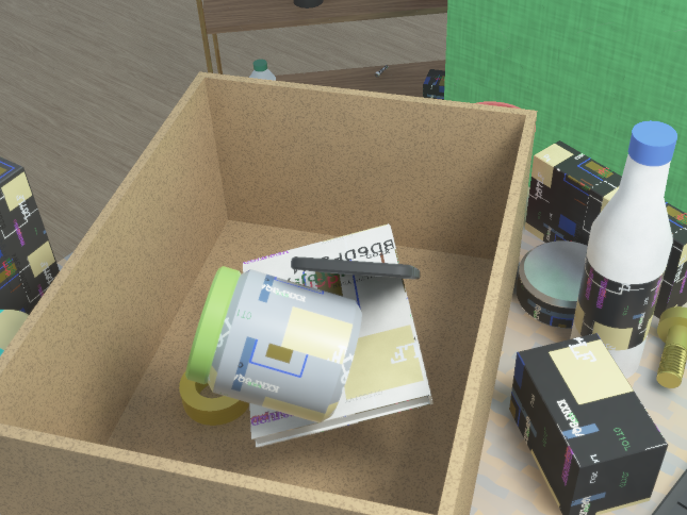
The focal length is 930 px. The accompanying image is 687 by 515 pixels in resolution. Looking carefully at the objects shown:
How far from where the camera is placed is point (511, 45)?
1.281m

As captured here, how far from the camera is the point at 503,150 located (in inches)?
31.37

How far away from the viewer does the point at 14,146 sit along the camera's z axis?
8.433ft

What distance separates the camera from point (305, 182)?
2.891ft

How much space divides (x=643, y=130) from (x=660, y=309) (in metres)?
0.230

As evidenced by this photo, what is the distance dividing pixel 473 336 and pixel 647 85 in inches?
21.18

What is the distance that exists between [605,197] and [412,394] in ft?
0.951

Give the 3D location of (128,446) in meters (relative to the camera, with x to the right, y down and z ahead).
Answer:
(-0.172, 0.151, 0.744)

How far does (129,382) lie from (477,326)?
0.995ft

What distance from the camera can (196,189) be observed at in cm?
85.0

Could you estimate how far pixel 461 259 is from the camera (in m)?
0.887

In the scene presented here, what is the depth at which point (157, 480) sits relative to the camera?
53.7cm

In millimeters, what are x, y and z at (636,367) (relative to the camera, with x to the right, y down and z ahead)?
(245, 92, 777)

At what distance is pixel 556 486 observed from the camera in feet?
2.247

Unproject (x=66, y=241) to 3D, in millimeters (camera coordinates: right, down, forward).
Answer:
(-674, -40, 2272)

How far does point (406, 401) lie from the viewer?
635 millimetres
